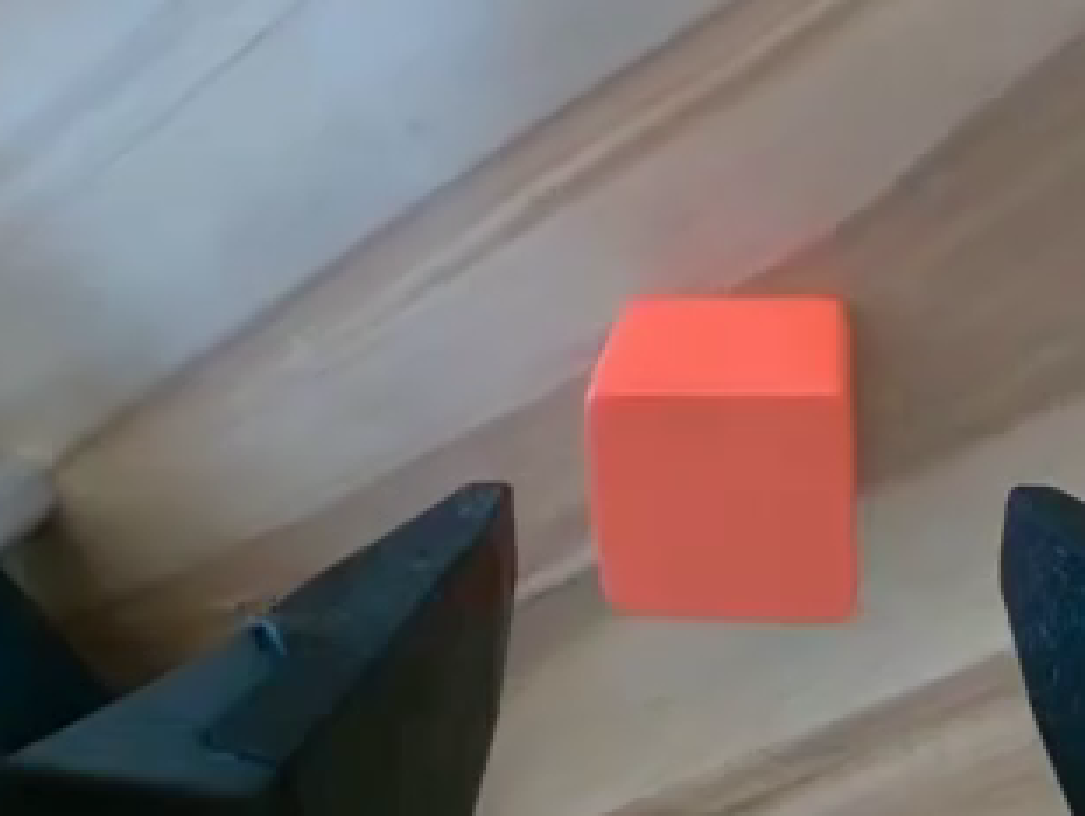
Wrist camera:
> Give your best guess for how wide the red cube is. Roughly is fine.
About 3 cm.
